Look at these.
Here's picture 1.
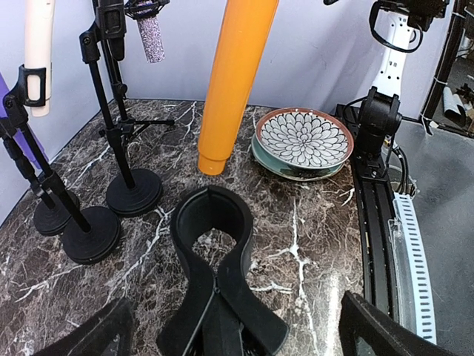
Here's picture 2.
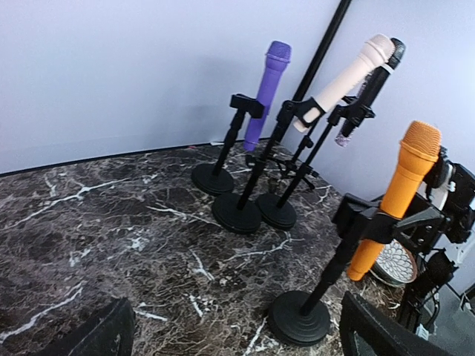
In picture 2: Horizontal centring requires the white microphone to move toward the left.
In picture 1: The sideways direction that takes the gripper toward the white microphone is left.
